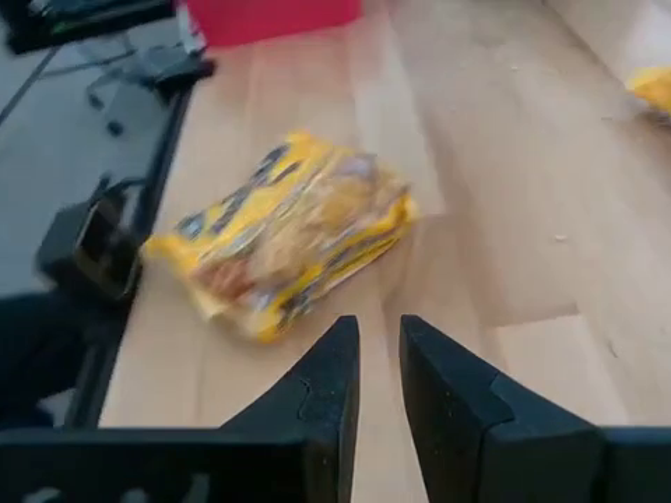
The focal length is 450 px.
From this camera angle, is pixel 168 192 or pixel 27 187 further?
pixel 27 187

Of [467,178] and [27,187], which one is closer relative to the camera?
[467,178]

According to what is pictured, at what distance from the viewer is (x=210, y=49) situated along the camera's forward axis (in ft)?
1.59

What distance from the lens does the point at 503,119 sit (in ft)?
1.02

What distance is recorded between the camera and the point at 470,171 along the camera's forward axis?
11.30 inches

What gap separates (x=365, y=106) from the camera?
357 millimetres

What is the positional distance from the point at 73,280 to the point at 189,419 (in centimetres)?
9.8

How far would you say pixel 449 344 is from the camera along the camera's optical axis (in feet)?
0.29

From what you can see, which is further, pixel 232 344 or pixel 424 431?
pixel 232 344

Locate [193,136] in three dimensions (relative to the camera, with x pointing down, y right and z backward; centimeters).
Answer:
(-9.6, -11.9, -38.2)

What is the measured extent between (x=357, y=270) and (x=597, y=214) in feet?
0.44

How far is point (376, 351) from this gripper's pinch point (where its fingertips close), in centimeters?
11.6

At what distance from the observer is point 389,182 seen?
24.6 cm

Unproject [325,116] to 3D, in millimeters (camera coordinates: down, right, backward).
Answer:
(-106, -8, -360)

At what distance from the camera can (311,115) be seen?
1.196ft

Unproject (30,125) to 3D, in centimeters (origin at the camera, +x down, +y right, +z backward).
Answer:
(-63.2, -152.5, -227.3)

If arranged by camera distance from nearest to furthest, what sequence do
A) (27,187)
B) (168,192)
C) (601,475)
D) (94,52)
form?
(601,475)
(168,192)
(27,187)
(94,52)

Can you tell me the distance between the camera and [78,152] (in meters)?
2.00

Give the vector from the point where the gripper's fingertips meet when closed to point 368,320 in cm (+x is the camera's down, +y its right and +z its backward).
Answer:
(1.6, 0.5, -12.4)

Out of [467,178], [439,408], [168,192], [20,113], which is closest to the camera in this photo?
[439,408]

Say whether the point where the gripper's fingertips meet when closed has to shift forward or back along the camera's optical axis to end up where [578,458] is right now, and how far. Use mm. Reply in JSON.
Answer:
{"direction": "back", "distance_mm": 67}

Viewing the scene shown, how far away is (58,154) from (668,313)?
2340 millimetres

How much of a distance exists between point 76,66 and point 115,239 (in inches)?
116.19

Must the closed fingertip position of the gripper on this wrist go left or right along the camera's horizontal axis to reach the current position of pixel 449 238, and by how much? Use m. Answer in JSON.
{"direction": "right", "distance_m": 0.052}

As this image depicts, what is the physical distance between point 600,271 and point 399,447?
132 mm

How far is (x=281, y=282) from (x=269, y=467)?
18.5 centimetres

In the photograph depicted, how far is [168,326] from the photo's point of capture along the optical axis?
0.26 meters
